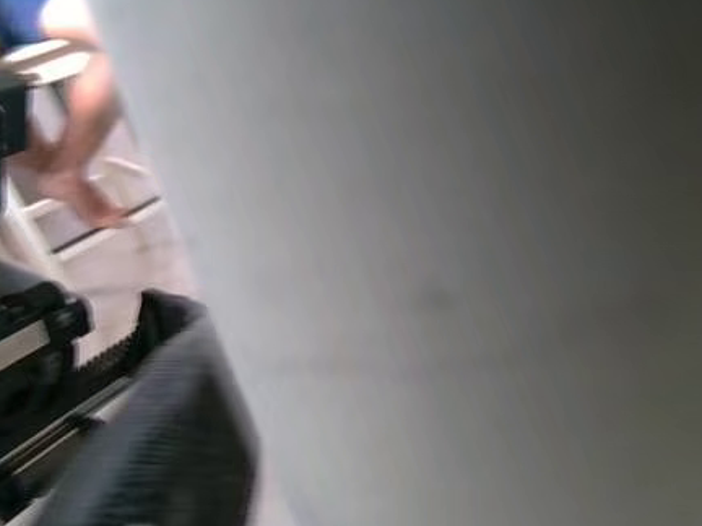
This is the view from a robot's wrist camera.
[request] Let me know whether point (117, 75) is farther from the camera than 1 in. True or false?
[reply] true
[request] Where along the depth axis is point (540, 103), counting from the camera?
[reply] 1.8 in
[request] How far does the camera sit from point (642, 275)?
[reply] 2.0 in
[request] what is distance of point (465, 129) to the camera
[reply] 1.9 in
